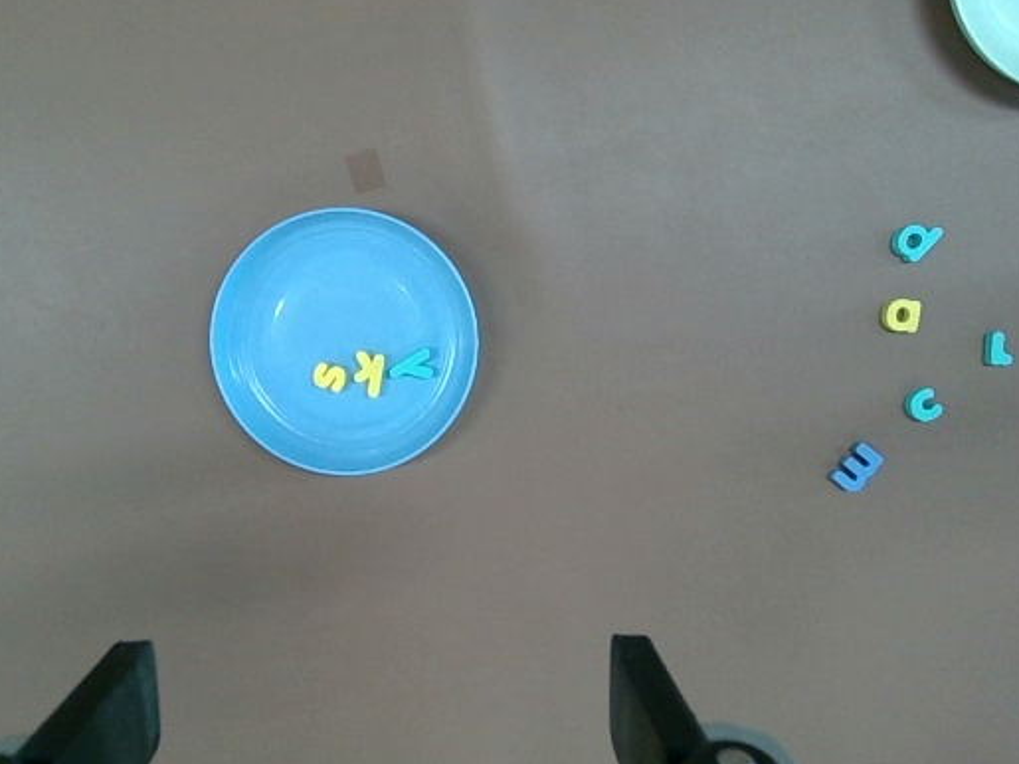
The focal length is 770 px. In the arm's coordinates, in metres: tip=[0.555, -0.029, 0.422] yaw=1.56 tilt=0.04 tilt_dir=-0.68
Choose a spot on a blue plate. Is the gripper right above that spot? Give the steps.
Blue plate: pixel (343, 329)
Spot straight below the gripper: (437, 377)
Error right in the image ≈ -0.070 m
Error up in the image ≈ 0.037 m
Image right, in the arm's axes = (cos(yaw), sin(yaw)) = (cos(1.56), sin(1.56)) = (0.011, 1.000)
Image up, in the arm's axes = (-sin(yaw), cos(yaw)) = (-1.000, 0.011)
Move = error right × image right + error up × image up = -0.070 × (0.011, 1.000) + 0.037 × (-1.000, 0.011) = (-0.038, -0.070) m
Goal = tip + move = (0.555, -0.029) + (-0.038, -0.070) = (0.517, -0.099) m
Length of the move = √((-0.038)² + (-0.070)²) = 0.080 m
Lined up (within 0.02 m)? 0.080 ≥ 0.02, so no
